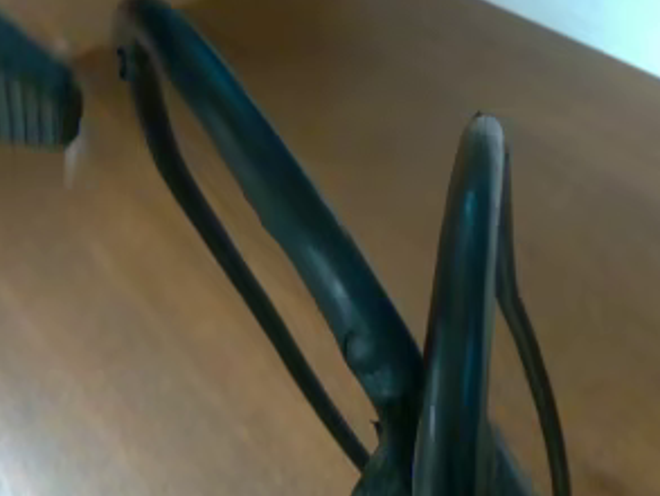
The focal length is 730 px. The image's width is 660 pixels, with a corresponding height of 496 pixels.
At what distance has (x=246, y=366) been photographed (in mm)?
570

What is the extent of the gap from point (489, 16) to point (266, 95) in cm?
28.1

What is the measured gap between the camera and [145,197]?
0.735m

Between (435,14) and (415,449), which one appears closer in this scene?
(415,449)

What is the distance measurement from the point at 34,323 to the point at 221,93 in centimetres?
60.5

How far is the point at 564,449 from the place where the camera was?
1.522 feet

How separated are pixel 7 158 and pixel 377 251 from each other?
1.421ft

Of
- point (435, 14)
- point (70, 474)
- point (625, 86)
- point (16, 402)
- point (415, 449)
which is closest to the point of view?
point (415, 449)

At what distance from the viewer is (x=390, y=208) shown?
0.653 meters

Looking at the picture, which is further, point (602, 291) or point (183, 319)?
point (183, 319)

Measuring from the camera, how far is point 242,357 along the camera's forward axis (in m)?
0.578

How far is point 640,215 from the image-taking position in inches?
23.07

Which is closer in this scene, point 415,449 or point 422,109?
point 415,449

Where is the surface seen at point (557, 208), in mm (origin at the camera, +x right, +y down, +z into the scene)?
(197, -34, 611)

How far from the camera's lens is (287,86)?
82.2 centimetres

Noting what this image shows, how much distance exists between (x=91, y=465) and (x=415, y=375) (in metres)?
0.508

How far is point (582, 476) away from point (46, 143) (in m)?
0.435

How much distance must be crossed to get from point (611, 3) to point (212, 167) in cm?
43.6

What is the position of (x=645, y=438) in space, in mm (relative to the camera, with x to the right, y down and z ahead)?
(205, 125, 457)

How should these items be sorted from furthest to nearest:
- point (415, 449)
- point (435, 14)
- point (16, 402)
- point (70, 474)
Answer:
point (435, 14)
point (16, 402)
point (70, 474)
point (415, 449)

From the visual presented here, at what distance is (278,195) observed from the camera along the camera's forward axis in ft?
0.284

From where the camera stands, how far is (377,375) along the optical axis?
0.276 ft

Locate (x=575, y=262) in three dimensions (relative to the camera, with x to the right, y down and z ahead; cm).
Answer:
(19.7, 1.2, 56.8)
